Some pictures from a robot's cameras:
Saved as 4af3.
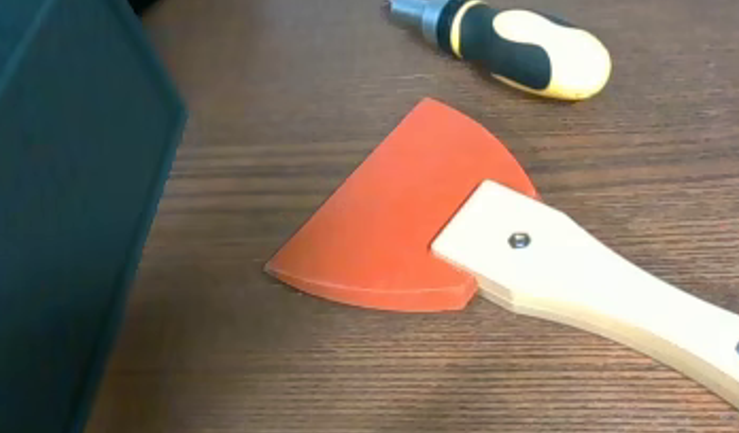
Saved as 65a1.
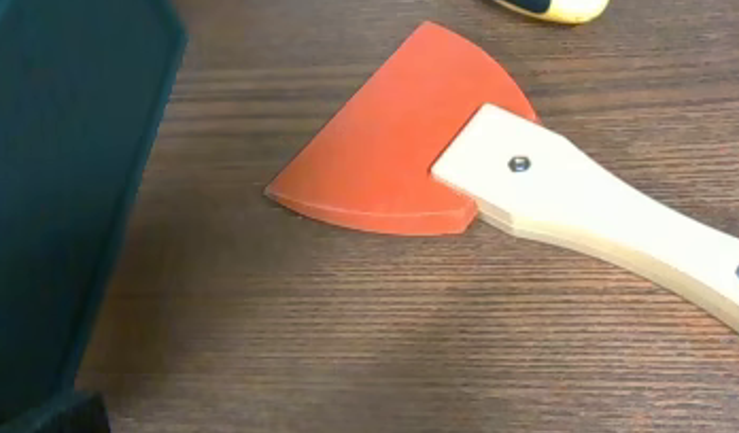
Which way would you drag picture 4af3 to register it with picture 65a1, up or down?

up

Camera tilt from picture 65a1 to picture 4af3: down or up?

up

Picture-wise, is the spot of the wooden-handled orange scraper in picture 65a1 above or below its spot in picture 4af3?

above

